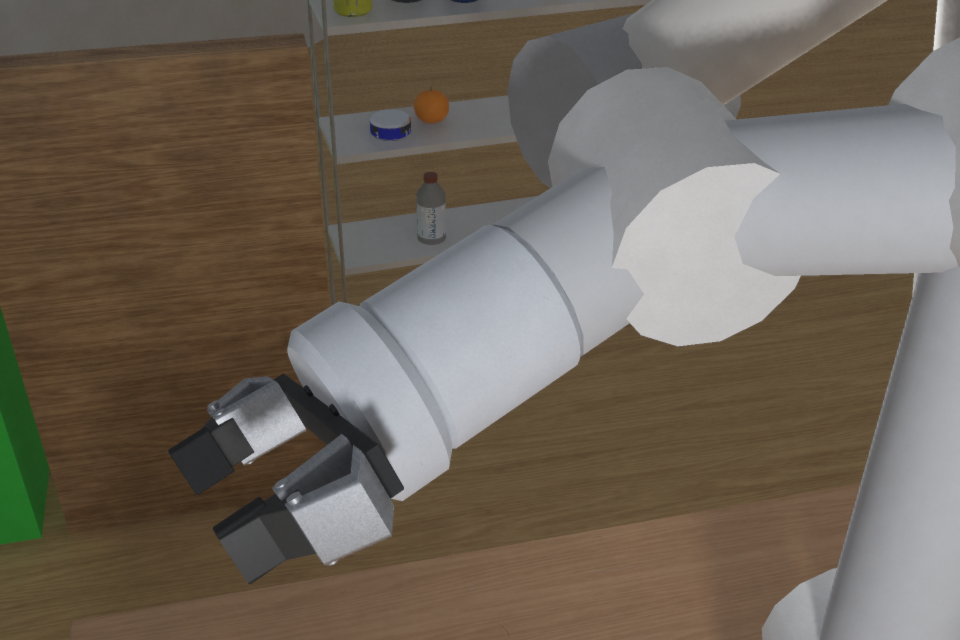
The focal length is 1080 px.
> Estimate how far from the lens the point at column 457, row 575 is.
32.7 inches.
> How far does the camera sit from the point at column 446, row 137?
88.3 inches.
> what is distance between the point at column 865, row 223 and the point at column 362, row 597
21.6 inches.
> Compared to the point at column 942, row 430, how much farther from the lens is the point at column 717, row 575?
16.8 inches.
> So how far away from us is the point at column 362, row 597 in this picture?
31.9 inches.
> Where along the depth axis is the point at column 649, row 261, counting from the camera?
15.4 inches.
